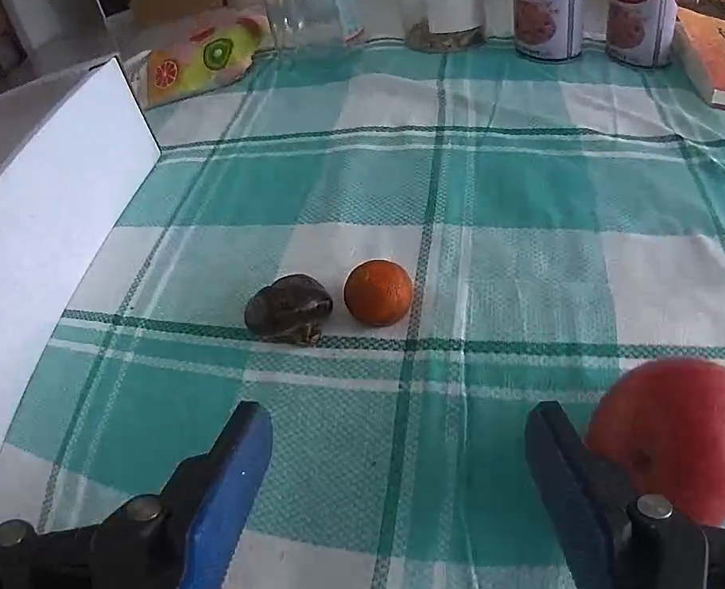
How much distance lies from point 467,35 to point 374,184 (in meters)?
0.205

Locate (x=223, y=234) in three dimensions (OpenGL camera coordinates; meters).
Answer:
(-0.087, 0.037, -0.296)

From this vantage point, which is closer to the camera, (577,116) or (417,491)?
(417,491)

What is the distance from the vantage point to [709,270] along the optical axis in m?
0.213

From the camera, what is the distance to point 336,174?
12.24 inches

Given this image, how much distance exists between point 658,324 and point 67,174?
0.358 meters

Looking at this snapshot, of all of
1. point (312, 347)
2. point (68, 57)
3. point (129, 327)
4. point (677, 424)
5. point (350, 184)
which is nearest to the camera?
point (677, 424)

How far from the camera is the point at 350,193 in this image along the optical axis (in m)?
0.296

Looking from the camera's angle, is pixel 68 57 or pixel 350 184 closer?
pixel 350 184

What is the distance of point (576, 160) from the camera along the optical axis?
0.925 feet

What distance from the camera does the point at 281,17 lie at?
1.306ft

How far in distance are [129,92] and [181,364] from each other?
223 millimetres

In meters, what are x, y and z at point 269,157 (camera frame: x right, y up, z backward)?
(-0.068, 0.098, -0.340)

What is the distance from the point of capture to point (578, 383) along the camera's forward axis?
19.5 centimetres

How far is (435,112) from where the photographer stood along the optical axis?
336 millimetres

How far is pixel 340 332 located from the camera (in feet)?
0.776

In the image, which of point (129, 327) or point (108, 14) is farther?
point (108, 14)

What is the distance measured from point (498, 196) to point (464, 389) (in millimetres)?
124

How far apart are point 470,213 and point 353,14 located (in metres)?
0.254

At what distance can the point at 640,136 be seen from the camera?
0.947ft

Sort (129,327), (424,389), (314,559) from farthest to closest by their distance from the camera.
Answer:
(129,327)
(424,389)
(314,559)

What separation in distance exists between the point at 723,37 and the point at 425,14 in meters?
0.285

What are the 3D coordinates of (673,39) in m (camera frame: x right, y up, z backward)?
(0.290, 0.242, -0.346)
